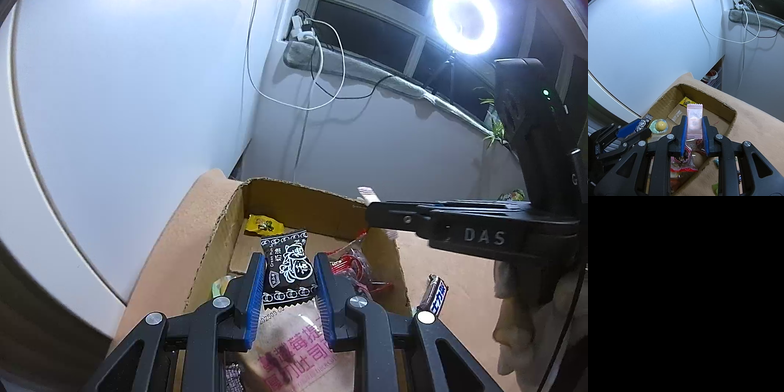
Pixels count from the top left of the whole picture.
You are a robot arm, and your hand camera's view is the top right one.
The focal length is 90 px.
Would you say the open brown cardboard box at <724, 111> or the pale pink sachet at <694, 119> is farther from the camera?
Farther: the open brown cardboard box

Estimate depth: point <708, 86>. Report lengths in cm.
Close to 28.6 cm.

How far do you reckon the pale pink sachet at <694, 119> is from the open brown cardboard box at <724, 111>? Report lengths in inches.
I'd say 3.5 in.

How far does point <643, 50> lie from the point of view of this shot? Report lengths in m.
About 0.207 m from the camera.

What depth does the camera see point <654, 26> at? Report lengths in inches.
Roughly 7.4 in.

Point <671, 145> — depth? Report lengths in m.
Somewhere near 0.071 m.

